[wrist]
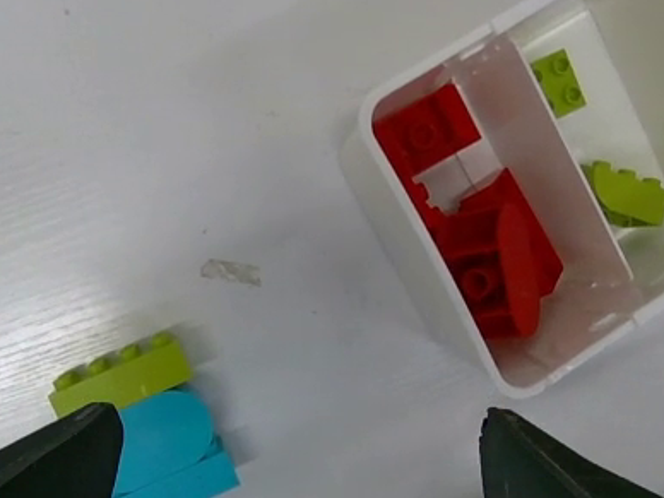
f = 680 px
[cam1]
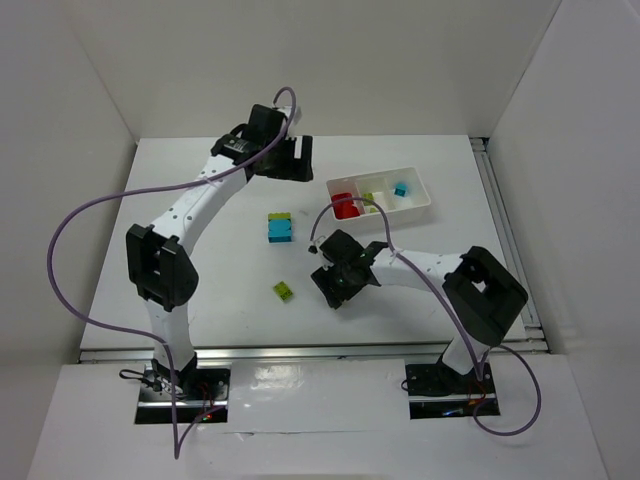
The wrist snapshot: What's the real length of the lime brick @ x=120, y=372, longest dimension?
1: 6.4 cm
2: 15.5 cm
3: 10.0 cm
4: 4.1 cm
1
